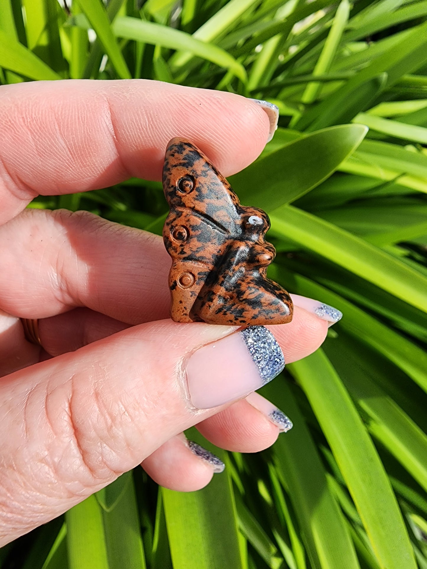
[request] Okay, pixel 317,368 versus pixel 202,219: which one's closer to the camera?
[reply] Pretty sure it's pixel 202,219.
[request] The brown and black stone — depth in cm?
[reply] I'd estimate 11.3 cm.
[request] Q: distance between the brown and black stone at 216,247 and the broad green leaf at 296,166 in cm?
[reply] Estimated: 3.3 cm.
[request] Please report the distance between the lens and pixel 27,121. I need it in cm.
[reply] 12.3 cm.
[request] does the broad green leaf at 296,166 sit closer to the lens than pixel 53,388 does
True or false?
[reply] False
